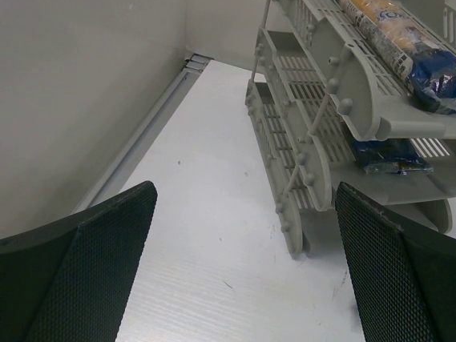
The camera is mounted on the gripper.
Is the metal rail at (153,138) positioned less than 50 cm from the arm's fingertips?
Yes.
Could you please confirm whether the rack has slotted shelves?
Yes, the rack's shelves have rows of slots in them.
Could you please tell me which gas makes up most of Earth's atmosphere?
Nitrogen
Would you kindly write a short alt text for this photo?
A wrist-camera view of two dark gripper jaws above a white surface, beside a tiered grey rack holding packaged items.
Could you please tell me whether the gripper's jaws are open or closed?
The gripper's two jaws are open, with a wide gap between them.
